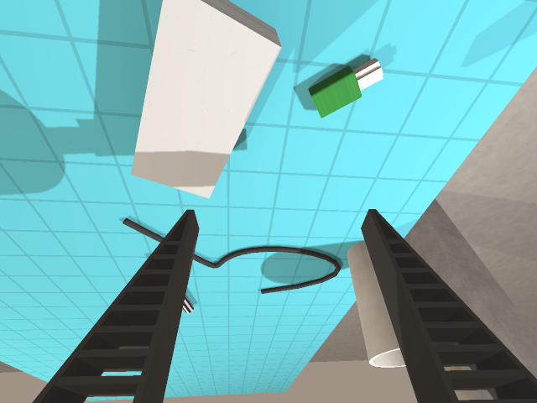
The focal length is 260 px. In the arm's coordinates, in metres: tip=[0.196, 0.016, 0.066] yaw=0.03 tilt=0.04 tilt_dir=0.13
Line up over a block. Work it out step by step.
Block: at (200, 91)
Spot straight below the gripper: (272, 141)
Error right in the picture ≈ -0.040 m
Error up in the picture ≈ 0.054 m
Picture right, in the arm's axes = (cos(yaw), sin(yaw)) = (cos(0.03), sin(0.03)) = (1.000, 0.030)
Picture up, in the arm's axes = (-sin(yaw), cos(yaw)) = (-0.030, 1.000)
Move = error right × picture right + error up × picture up = -0.040 × (1.000, 0.030) + 0.054 × (-0.030, 1.000) = (-0.042, 0.053) m
Target = tip + move = (0.196, 0.016) + (-0.042, 0.053) = (0.154, 0.069) m
Distance to move = √((-0.042)² + 0.053²) = 0.068 m
Lined up before moving (within 0.02 m)? 0.068 ≥ 0.02, so no
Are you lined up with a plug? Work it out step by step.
Plug: at (344, 86)
Spot straight below the gripper: (272, 141)
Error right in the picture ≈ 0.043 m
Error up in the picture ≈ 0.046 m
Picture right, in the arm's axes = (cos(yaw), sin(yaw)) = (cos(0.03), sin(0.03)) = (1.000, 0.030)
Picture up, in the arm's axes = (-sin(yaw), cos(yaw)) = (-0.030, 1.000)
Move = error right × picture right + error up × picture up = 0.043 × (1.000, 0.030) + 0.046 × (-0.030, 1.000) = (0.042, 0.047) m
Target = tip + move = (0.196, 0.016) + (0.042, 0.047) = (0.238, 0.063) m
Distance to move = √(0.042² + 0.047²) = 0.063 m
Lined up (within 0.02 m)? 0.063 ≥ 0.02, so no
